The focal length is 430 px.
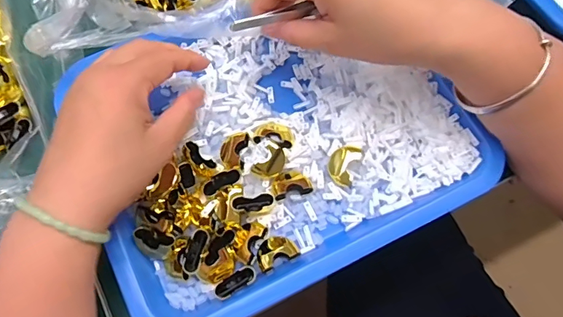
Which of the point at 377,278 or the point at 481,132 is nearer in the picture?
the point at 481,132

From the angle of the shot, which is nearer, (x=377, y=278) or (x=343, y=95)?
(x=343, y=95)

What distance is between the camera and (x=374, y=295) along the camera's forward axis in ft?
1.997

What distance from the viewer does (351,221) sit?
324 millimetres

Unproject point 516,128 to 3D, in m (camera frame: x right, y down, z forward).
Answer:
(0.158, -0.021, 0.315)

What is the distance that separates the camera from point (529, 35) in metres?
0.275

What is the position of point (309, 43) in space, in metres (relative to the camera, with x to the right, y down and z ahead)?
(0.018, -0.078, 0.297)

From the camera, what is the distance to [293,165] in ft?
1.093

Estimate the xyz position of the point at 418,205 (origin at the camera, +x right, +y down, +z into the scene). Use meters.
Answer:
(0.099, 0.034, 0.333)

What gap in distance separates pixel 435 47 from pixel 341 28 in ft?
0.180

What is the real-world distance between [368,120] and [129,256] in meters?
0.199

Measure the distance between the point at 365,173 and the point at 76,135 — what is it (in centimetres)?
20.5

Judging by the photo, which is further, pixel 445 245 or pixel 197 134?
pixel 445 245

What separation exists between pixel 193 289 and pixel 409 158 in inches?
7.37

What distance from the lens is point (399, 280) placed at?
1.983ft

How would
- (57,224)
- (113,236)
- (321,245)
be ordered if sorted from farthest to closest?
(321,245) > (113,236) > (57,224)

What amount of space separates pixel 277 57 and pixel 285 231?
14.5 cm

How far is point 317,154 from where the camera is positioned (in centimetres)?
33.7

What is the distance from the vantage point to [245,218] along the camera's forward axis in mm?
316

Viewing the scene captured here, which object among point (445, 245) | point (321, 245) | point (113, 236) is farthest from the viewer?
point (445, 245)

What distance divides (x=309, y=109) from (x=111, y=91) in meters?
0.163

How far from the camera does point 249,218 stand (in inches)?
12.45

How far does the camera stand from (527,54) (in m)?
0.270
